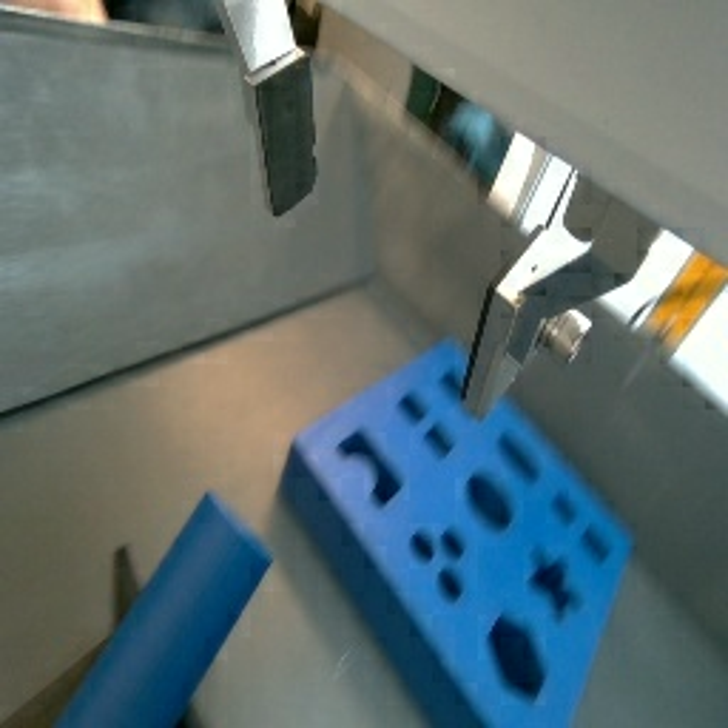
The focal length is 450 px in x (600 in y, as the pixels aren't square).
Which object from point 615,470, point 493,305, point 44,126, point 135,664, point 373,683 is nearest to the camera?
point 493,305

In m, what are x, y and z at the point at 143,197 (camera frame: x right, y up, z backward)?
(-0.187, 0.110, -0.388)

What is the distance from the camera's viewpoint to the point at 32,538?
0.277 metres

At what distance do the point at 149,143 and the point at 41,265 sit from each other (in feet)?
0.407

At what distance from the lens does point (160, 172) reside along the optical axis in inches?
15.76

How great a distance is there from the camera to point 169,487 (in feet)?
1.084

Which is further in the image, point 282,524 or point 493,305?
point 282,524

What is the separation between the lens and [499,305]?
112 millimetres

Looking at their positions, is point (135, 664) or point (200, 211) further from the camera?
point (200, 211)

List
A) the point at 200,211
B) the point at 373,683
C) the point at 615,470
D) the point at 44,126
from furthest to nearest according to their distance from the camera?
the point at 615,470
the point at 200,211
the point at 44,126
the point at 373,683

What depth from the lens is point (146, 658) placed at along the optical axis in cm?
17.7

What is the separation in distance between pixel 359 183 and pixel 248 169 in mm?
175

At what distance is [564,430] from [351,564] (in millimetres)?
300

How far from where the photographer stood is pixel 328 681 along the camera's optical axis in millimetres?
293

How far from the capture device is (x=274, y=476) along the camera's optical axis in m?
0.370

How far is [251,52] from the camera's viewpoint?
0.450 feet

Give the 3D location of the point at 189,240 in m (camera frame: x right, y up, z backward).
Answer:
(-0.156, 0.087, -0.415)

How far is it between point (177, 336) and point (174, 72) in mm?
189

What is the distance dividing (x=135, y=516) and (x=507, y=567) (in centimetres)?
27.4

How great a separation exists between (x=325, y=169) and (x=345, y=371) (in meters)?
0.204

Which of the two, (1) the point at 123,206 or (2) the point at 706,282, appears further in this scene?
(2) the point at 706,282

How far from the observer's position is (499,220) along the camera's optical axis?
20.37 inches

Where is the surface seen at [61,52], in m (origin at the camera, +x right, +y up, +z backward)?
(-0.234, 0.185, -0.348)
